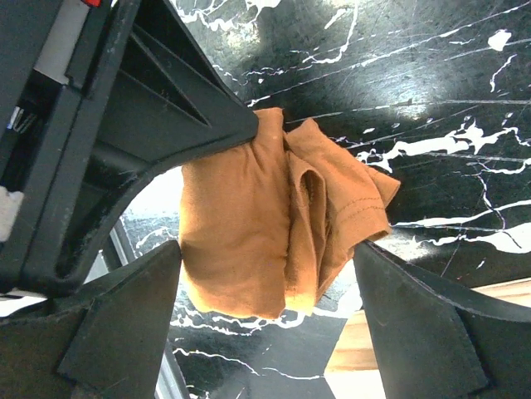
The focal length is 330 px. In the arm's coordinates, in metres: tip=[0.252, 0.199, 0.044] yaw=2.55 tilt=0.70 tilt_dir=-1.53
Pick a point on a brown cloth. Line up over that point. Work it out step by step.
Brown cloth: pixel (279, 207)
Where the gripper would land: (264, 245)
Gap right in the image ≈ 0.005 m
Gap up in the image ≈ 0.018 m
Image right, in the arm's axes = (cos(yaw), sin(yaw)) = (cos(2.55), sin(2.55)) = (-0.830, 0.558)
Image up, in the arm's axes = (-sin(yaw), cos(yaw)) = (-0.558, -0.830)
Move = gap right × image right + gap up × image up = 0.005 × (-0.830, 0.558) + 0.018 × (-0.558, -0.830) = (-0.014, -0.012) m
Target = tip + move = (0.252, 0.199) + (-0.014, -0.012) = (0.238, 0.187) m
Distance to move = √((-0.014)² + (-0.012)²) = 0.018 m
Lined up to begin with (within 0.02 m)? 0.018 < 0.02, so yes
